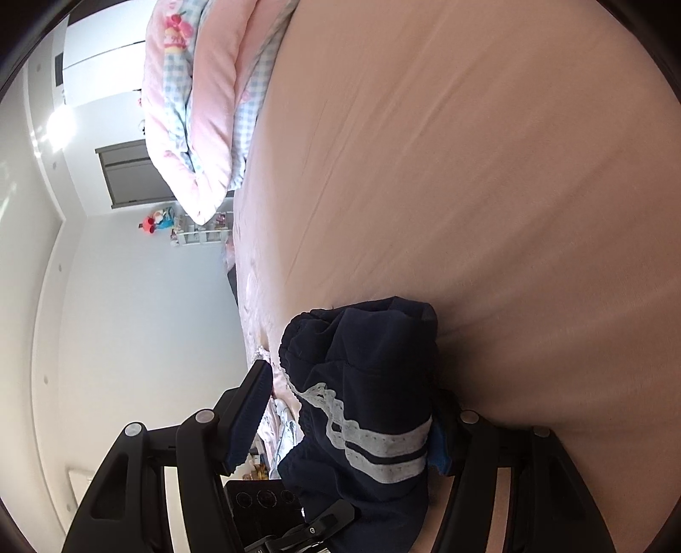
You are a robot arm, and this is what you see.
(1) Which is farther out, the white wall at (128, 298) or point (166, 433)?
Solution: The white wall at (128, 298)
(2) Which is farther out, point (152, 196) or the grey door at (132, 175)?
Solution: Point (152, 196)
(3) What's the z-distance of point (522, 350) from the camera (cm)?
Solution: 6.0 cm
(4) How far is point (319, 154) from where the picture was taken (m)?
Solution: 0.186 m
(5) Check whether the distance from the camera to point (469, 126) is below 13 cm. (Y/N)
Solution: Y
